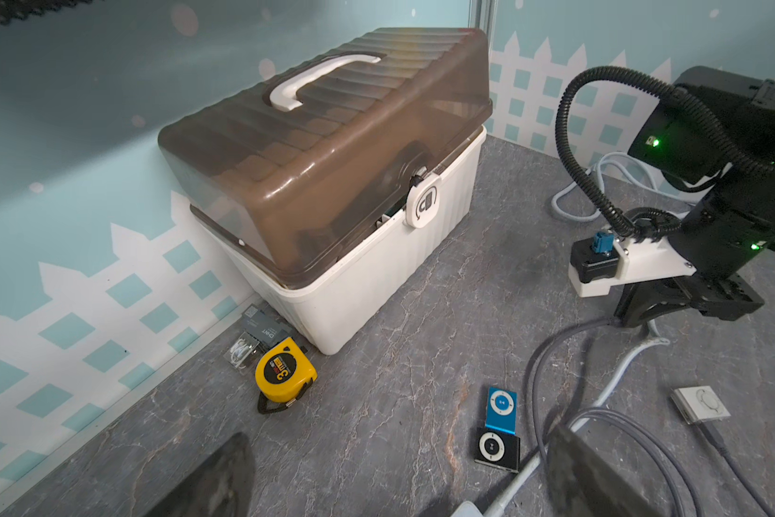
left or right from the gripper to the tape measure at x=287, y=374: left
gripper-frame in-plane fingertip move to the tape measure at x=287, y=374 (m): left by 0.12, down by 0.16
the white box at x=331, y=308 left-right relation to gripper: left
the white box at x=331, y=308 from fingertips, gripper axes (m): left by 0.06, down by 0.08, forward by 0.20
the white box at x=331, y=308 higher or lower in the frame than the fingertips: higher
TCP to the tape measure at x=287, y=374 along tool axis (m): 0.19
